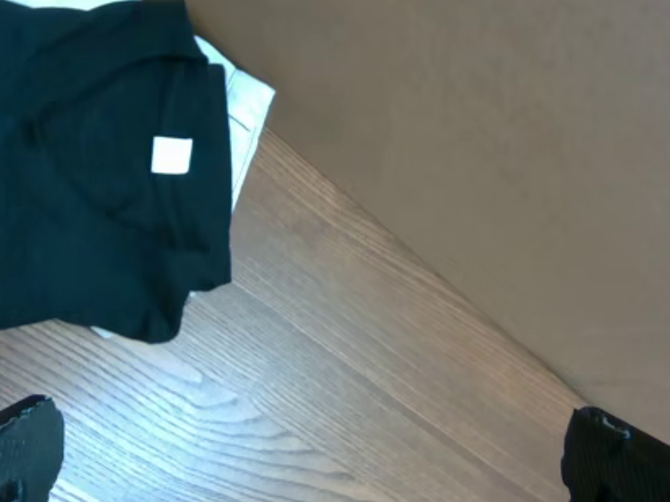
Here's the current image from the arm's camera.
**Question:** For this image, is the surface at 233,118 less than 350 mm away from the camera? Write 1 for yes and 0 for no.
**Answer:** 0

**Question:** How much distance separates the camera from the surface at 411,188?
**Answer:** 535 mm

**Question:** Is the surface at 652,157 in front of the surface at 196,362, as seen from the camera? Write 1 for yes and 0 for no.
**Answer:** 1

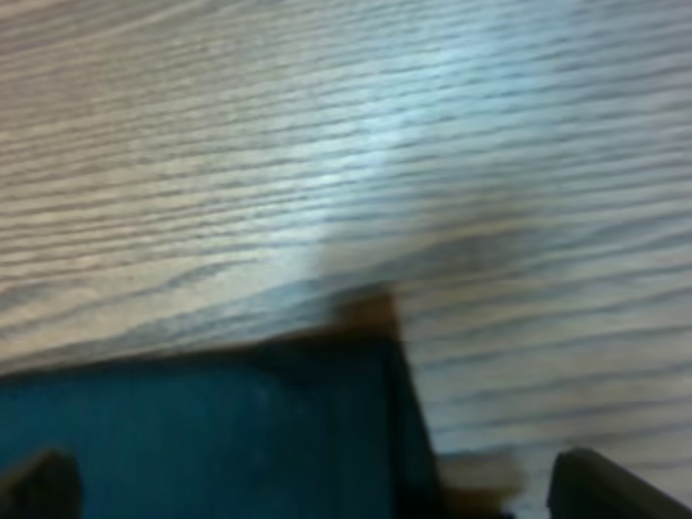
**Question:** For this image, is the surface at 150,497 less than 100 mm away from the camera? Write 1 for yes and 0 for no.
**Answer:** 0

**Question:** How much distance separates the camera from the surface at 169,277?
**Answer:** 208 mm

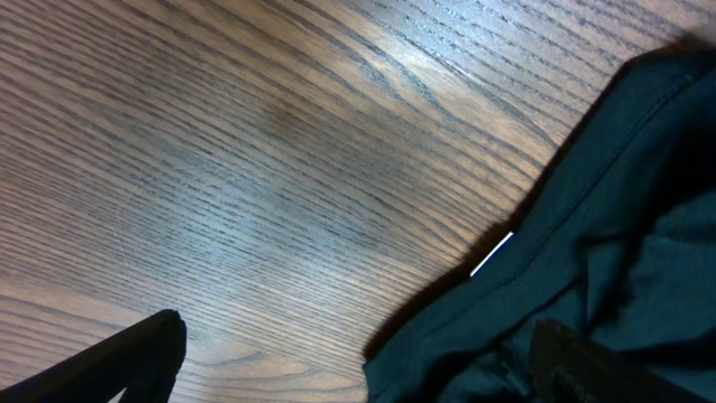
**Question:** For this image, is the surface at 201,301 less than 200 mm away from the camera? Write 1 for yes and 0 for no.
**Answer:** 1

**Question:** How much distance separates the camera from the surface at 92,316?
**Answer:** 170 mm

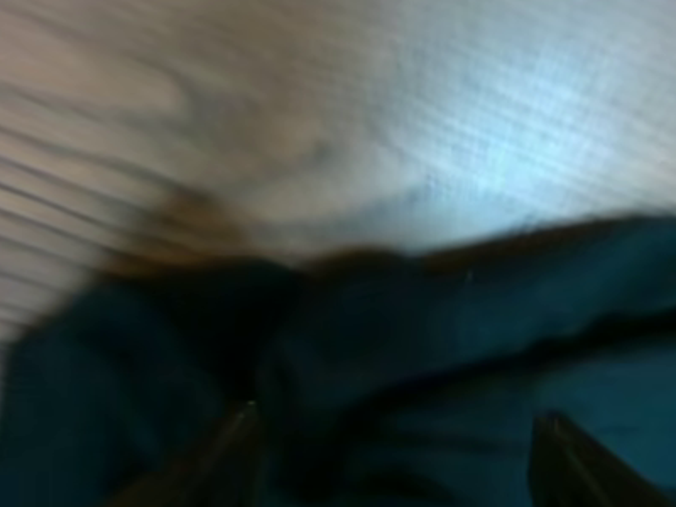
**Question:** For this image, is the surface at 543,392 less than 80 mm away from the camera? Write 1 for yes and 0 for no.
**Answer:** 0

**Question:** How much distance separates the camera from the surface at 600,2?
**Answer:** 136 mm

